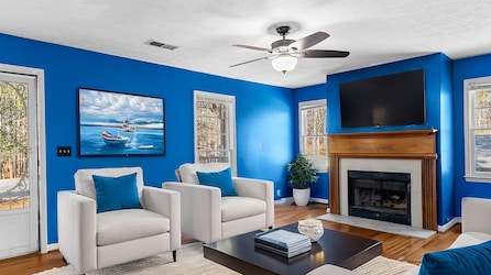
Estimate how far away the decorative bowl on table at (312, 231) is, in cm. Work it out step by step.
Endpoints: (297, 229), (323, 229)
Physical size: about 19.7 cm
Size in pixels = 323 - 297 = 26 px
Focal length: about 330 px
Depth = focal length * physical size / size in pixels = 330 * 19.7 / 26 = 250.0 cm
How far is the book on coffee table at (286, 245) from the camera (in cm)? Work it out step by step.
Endpoints: (255, 235), (310, 250)
Physical size: about 39.4 cm
Size in pixels = sqrt((310 - 255)^2 + (250 - 235)^2) = 57 px
Depth = focal length * physical size / size in pixels = 330 * 39.4 / 57 = 228.1 cm
